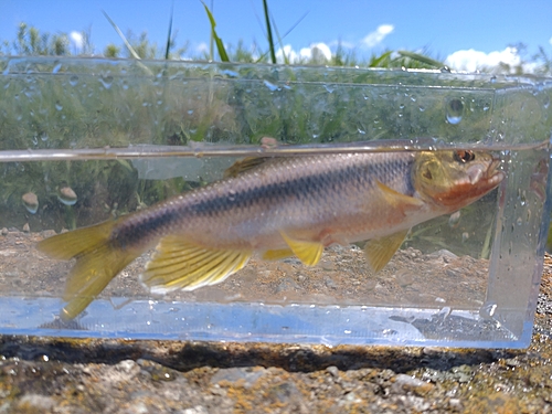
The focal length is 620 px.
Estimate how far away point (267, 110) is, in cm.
20.5
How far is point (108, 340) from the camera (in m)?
0.186
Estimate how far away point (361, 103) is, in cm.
20.8
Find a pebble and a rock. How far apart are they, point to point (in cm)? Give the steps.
Pebble: at (410, 385), depth ≈ 17.2 cm
Rock: at (239, 375), depth ≈ 17.3 cm
Gap in the image plane ≈ 4.7 cm
Depth gap = 17.3 − 17.2 = 0.1 cm
Distance = √(gap in the image plane² + depth gap²) = √(4.7² + 0.1²) = 4.7 cm
